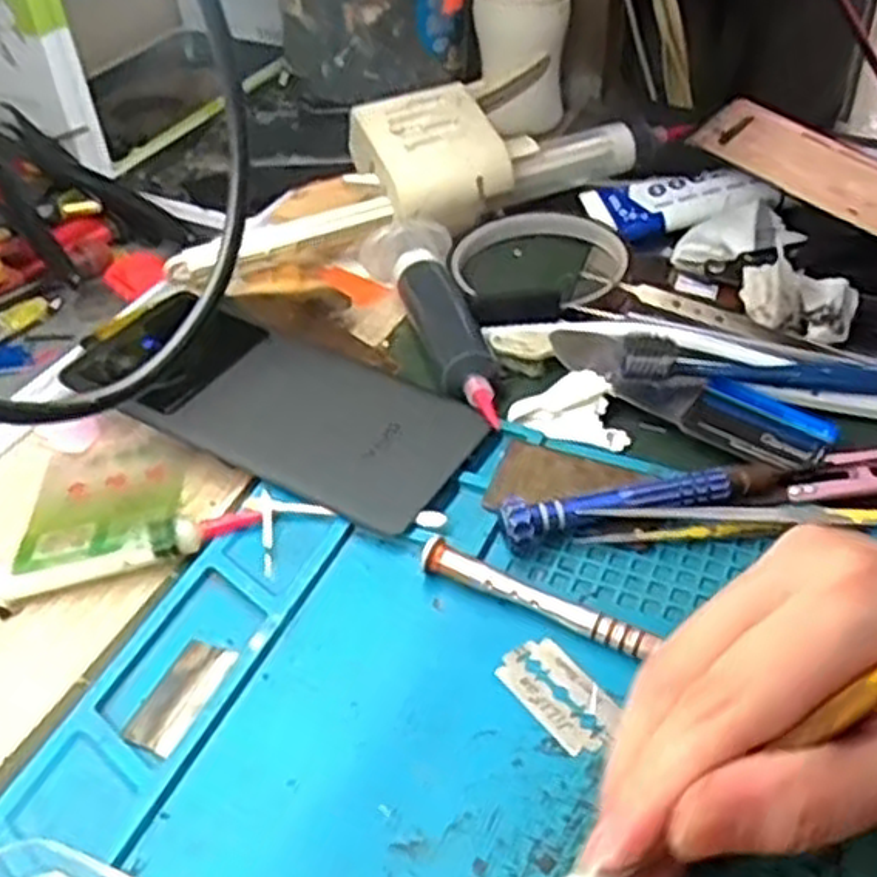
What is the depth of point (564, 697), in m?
0.296
